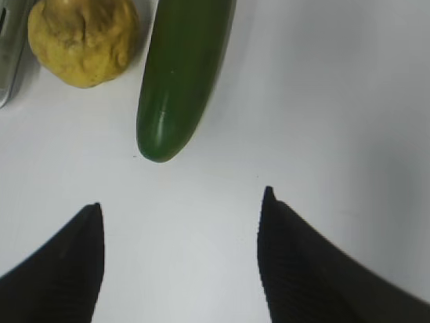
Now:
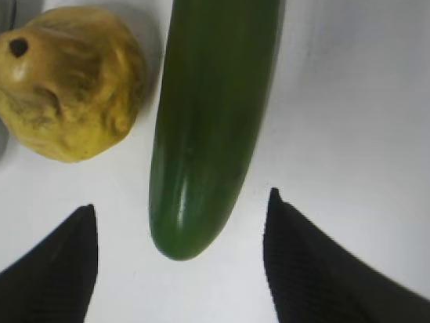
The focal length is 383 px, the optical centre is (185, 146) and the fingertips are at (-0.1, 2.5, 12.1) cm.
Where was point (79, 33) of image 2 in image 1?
out of view
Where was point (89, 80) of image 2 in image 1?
[107, 18]
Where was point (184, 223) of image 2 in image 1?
[163, 129]
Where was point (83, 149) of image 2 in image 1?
[94, 73]
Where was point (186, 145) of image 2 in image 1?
[169, 69]
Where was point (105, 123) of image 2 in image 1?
[112, 54]
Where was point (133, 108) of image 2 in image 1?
[130, 50]
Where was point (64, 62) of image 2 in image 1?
out of view
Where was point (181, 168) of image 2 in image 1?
[164, 85]
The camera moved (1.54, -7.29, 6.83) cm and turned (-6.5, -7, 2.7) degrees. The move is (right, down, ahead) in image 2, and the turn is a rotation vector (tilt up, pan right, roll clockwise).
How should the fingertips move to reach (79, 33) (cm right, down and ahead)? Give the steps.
Match in image 1: out of view, so can't triangulate
Estimated depth ≈ 15.1 cm
Right of the camera = (x - centre x) × depth / focal length = (79 - 185) × 15.1 / 383 = -4.2 cm
Down from the camera = (y - centre y) × depth / focal length = (33 - 146) × 15.1 / 383 = -4.5 cm
From the fingertips = (right, down, depth) - fingertips = (-4.2, -4.5, 15.1) - (-0.1, 2.5, 12.1) = (-4.1, -7.0, 3.0) cm
Between the fingers? no
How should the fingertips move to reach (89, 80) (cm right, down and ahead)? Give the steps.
Match in image 1: (107, 18)
Lens distortion: small
Without the rotation = (107, 18) rotated by (6.5, 7, -2.7) degrees = (145, -27)
Parallax in y = -27 - 80 = -107 px
Pixels from centre = -27 - 146 = -173 px
Depth = (focal length × move down - pixels from centre × move ahead) / parallax = (383 × (-7.29) - (-173) × 6.83) / (-107) = (-2792.07 - (-1181.59)) / (-107) = -1610.48 / (-107) = 15.1 cm
Right of the camera = (x - centre x) × depth / focal length = (89 - 185) × 15.1 / 383 = -3.8 cm
Down from the camera = (y - centre y) × depth / focal length = (80 - 146) × 15.1 / 383 = -2.6 cm
From the fingertips = (right, down, depth) - fingertips = (-3.8, -2.6, 15.1) - (-0.1, 2.5, 12.1) = (-3.7, -5.1, 3.0) cm
Between the fingers? no
